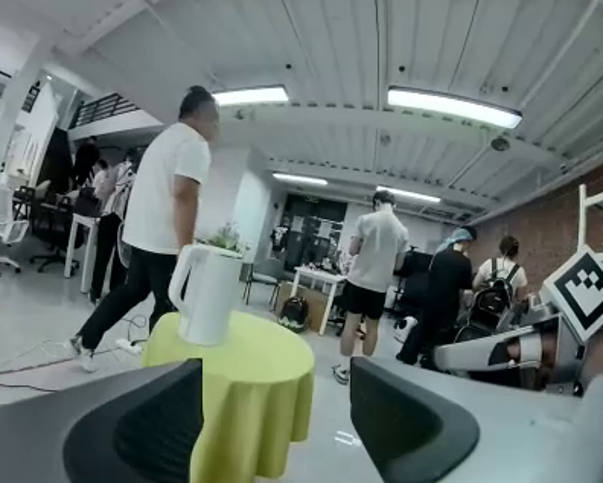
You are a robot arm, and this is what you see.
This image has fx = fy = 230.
Prompt: Order the spot at pixel x=320, y=180 and the spot at pixel x=402, y=96 by distance to the camera: which is closest?
Response: spot at pixel x=402, y=96

Prompt: Which object lies further away from the lens, the spot at pixel x=276, y=72 or the spot at pixel x=86, y=268?
Response: spot at pixel x=276, y=72

Prompt: How far off is the spot at pixel x=375, y=297 from whoever took this picture (feet)?
Response: 5.7

Prompt: Range to the spot at pixel x=137, y=294 (feet)?
Response: 3.3

Prompt: From this vantage point, how far off is the spot at pixel x=302, y=310 (feet)?
Response: 8.7

Prompt: If you measured straight from the spot at pixel x=302, y=310 to the spot at pixel x=137, y=294 with a ruler, what would you get (feet)?
Response: 6.3

Prompt: How far apart, point to point, are the spot at pixel x=86, y=268 and the spot at pixel x=375, y=297 (feet)?
Response: 9.0

